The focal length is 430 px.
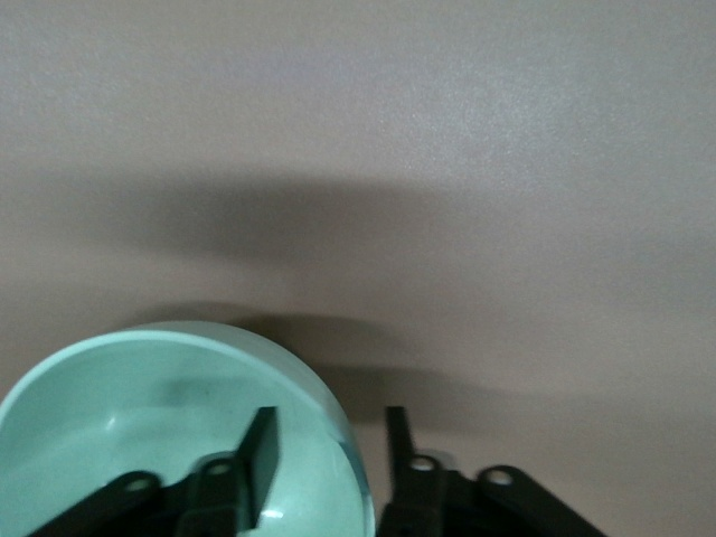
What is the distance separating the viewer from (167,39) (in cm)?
16.1

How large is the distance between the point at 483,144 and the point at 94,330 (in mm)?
182

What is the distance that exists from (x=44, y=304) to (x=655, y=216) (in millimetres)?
256

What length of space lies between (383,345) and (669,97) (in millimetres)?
141

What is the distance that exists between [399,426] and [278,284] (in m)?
0.076

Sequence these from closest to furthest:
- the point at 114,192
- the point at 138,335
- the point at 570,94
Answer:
the point at 138,335, the point at 570,94, the point at 114,192

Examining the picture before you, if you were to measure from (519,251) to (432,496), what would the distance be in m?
0.103

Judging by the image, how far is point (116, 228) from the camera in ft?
0.587

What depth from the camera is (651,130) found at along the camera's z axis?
156mm

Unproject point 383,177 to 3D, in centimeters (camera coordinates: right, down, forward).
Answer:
(0.9, -3.6, 16.7)

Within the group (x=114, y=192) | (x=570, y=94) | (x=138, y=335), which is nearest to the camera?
(x=138, y=335)

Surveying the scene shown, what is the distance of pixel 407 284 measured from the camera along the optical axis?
0.176 m

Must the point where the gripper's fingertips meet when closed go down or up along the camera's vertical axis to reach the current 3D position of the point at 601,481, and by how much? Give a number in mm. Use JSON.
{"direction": "down", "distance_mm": 34}

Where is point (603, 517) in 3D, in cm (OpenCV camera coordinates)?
(11.0, 11.2, 19.5)

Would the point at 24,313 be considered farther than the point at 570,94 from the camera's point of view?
Yes

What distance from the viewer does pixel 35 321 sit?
191 mm

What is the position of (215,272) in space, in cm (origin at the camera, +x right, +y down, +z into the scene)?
(-6.1, 0.1, 18.0)

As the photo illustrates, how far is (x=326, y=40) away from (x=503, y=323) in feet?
0.424

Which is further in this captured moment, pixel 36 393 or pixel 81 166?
pixel 81 166

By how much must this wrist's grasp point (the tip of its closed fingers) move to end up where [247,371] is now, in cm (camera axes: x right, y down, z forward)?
(-3.6, -1.8, 1.5)

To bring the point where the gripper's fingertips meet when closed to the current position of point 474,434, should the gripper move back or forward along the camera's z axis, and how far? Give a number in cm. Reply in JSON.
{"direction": "forward", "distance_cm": 2.6}

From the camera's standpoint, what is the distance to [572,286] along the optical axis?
0.563 ft

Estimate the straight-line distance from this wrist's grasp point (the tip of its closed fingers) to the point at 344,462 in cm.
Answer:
1.9

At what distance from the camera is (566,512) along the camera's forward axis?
0.312ft

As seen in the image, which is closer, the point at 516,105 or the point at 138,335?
the point at 138,335

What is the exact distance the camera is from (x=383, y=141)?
6.45 inches

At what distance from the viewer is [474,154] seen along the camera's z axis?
16.3 cm
